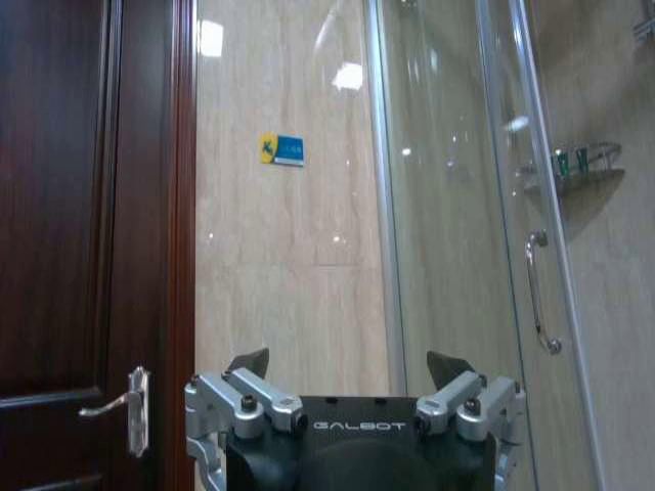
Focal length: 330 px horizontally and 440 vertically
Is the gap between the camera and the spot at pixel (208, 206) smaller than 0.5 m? No
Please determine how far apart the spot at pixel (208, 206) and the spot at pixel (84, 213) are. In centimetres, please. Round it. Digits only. 30
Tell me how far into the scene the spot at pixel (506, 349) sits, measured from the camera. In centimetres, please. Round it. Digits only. 70
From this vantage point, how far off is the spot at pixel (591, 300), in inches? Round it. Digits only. 46
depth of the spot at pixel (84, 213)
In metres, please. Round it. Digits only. 0.82
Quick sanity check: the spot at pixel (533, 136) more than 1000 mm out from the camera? No
